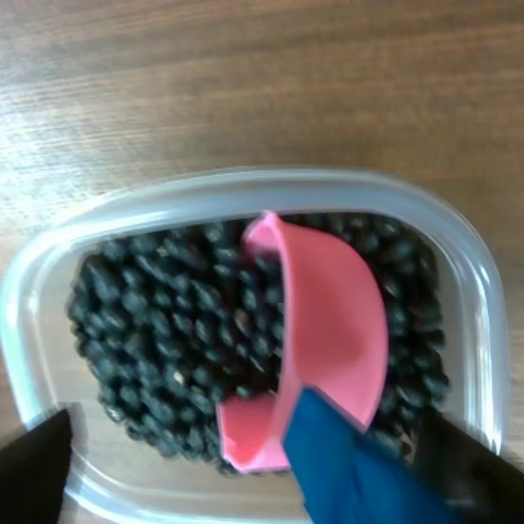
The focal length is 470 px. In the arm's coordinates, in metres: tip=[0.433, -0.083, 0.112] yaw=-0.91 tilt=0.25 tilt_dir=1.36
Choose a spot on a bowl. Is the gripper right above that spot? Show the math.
Bowl: at (137, 488)
Spot straight below the gripper: (282, 324)
Gap right in the picture ≈ -0.053 m
Gap up in the picture ≈ -0.068 m
Picture right, in the arm's axes = (cos(yaw), sin(yaw)) = (cos(-0.91), sin(-0.91)) = (0.614, -0.790)
Picture up, in the arm's axes = (-sin(yaw), cos(yaw)) = (0.790, 0.614)
Move = gap right × picture right + gap up × picture up = -0.053 × (0.614, -0.790) + (-0.068) × (0.790, 0.614) = (-0.086, 0.000) m
New position = tip + move = (0.433, -0.083) + (-0.086, 0.000) = (0.347, -0.083) m
Distance to move = √((-0.086)² + 0.000²) = 0.086 m
Lined up (within 0.02 m)? 0.086 ≥ 0.02, so no
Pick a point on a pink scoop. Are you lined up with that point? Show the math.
Pink scoop: at (335, 351)
Spot straight below the gripper: (282, 324)
Gap right in the picture ≈ 0.017 m
Gap up in the picture ≈ -0.001 m
Picture right, in the arm's axes = (cos(yaw), sin(yaw)) = (cos(-0.91), sin(-0.91)) = (0.614, -0.790)
Picture up, in the arm's axes = (-sin(yaw), cos(yaw)) = (0.790, 0.614)
Move = gap right × picture right + gap up × picture up = 0.017 × (0.614, -0.790) + (-0.001) × (0.790, 0.614) = (0.010, -0.014) m
New position = tip + move = (0.433, -0.083) + (0.010, -0.014) = (0.443, -0.097) m
Distance to move = √(0.010² + (-0.014)²) = 0.017 m
Lined up (within 0.02 m)? 0.017 < 0.02, so yes
